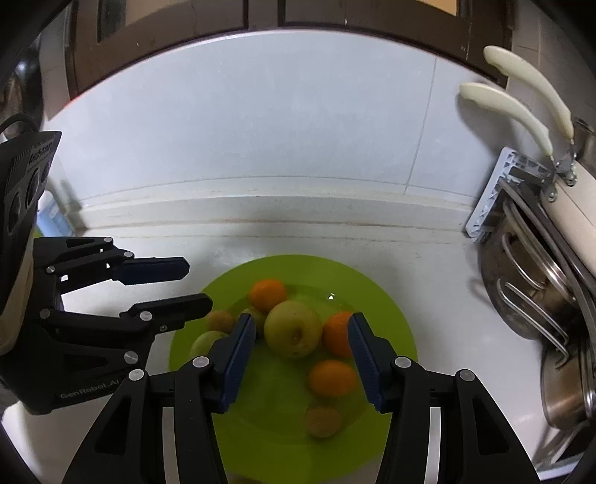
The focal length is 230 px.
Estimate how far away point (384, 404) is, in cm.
6.3
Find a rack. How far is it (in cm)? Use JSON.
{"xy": [488, 197], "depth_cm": 23.3}
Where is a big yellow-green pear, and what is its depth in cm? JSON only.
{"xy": [293, 329], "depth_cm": 16.1}
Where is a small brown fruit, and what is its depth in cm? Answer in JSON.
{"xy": [322, 420], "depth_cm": 13.4}
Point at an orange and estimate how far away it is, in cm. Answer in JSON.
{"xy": [268, 289], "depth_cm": 20.4}
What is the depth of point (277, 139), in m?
0.241
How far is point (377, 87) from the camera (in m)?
0.187
